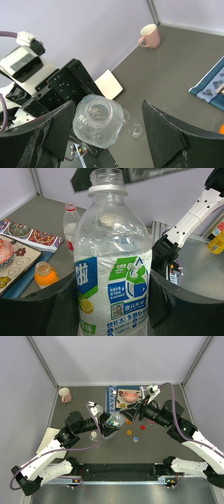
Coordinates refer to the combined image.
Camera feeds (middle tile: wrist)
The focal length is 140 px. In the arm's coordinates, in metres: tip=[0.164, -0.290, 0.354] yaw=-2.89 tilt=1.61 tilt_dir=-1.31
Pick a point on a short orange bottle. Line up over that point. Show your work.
Short orange bottle: at (45, 274)
Where the gripper would land: (114, 269)
Offset right in the image ≈ -0.173 m
Offset up in the image ≈ 0.126 m, ignoring height (the point only appears below the landing spot because of the viewpoint)
Image right, in the arm's axes = (cos(yaw), sin(yaw)) = (cos(-2.89), sin(-2.89)) = (-0.969, -0.249)
Image up, in the arm's axes = (-sin(yaw), cos(yaw)) = (0.249, -0.969)
Move = offset right × image right + offset up × image up = -0.173 × (-0.969, -0.249) + 0.126 × (0.249, -0.969) = (0.199, -0.079) m
New position = tip + move = (0.164, -0.290) + (0.199, -0.079) = (0.363, -0.369) m
Length of the move = √(0.199² + (-0.079)²) = 0.214 m
Already lined up (within 0.02 m)? 0.214 ≥ 0.02, so no
